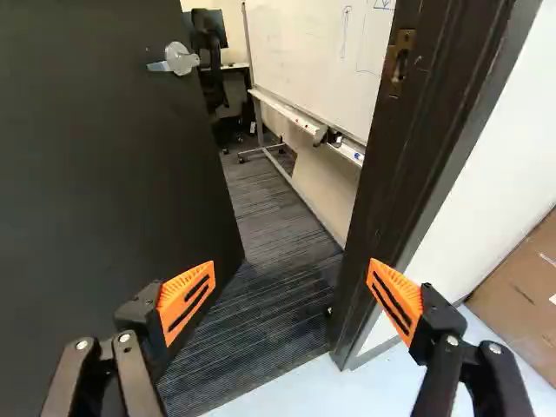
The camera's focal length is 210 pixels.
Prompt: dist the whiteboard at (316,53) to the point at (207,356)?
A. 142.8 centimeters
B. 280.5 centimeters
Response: A

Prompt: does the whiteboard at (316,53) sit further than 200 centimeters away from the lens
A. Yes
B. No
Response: B

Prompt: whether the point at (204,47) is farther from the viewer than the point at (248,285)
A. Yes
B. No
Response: A

